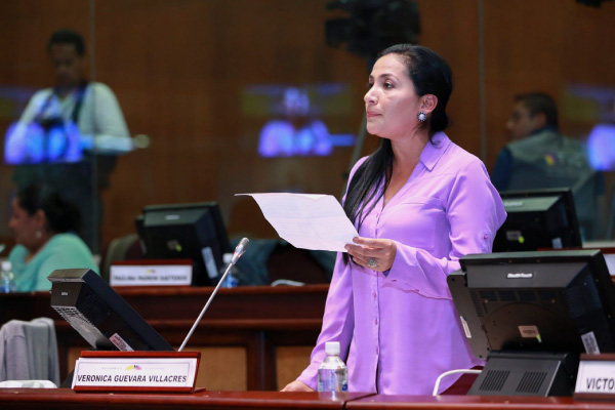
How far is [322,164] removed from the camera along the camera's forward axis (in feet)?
38.6

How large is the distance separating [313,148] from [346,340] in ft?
25.3

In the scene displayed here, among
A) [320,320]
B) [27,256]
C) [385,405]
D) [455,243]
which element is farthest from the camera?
[27,256]

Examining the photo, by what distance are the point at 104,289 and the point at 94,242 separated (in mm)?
8044

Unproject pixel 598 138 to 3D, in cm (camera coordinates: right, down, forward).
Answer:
(176, -40, 1063)

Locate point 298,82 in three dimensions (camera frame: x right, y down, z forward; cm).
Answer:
(-6, -83, 1189)

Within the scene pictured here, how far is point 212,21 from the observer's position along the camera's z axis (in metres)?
12.1

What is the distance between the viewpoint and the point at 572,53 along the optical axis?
10766 millimetres

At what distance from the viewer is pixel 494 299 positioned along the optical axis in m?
3.33

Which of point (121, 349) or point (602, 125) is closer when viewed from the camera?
point (121, 349)

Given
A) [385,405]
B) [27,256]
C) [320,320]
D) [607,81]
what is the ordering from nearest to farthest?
[385,405], [320,320], [27,256], [607,81]

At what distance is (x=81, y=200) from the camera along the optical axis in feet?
39.5

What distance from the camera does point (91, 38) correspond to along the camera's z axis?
12172 millimetres

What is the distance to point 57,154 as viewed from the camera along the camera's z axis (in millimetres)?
12016

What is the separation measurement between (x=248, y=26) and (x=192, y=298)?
226 inches

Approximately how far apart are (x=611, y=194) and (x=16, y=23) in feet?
14.5

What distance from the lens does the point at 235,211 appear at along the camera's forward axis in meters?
11.9

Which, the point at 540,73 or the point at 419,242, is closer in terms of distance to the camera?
the point at 419,242

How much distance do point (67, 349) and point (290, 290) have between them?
36.4 inches

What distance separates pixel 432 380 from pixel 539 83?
7.15m

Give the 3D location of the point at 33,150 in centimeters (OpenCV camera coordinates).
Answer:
(-189, -38, 1208)

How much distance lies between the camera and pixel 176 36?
39.8ft

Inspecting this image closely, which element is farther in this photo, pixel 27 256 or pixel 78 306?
pixel 27 256
